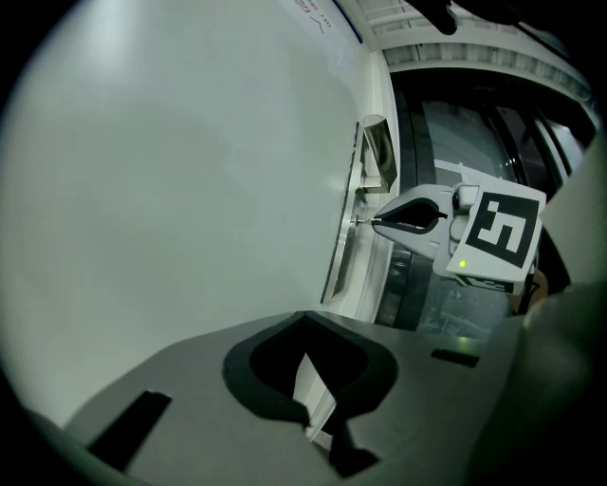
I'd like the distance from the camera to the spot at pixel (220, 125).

0.067 m

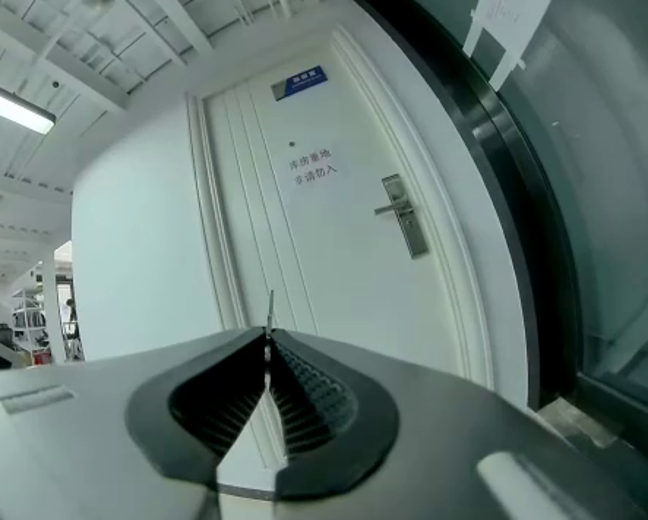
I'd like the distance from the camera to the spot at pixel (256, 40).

0.911 m

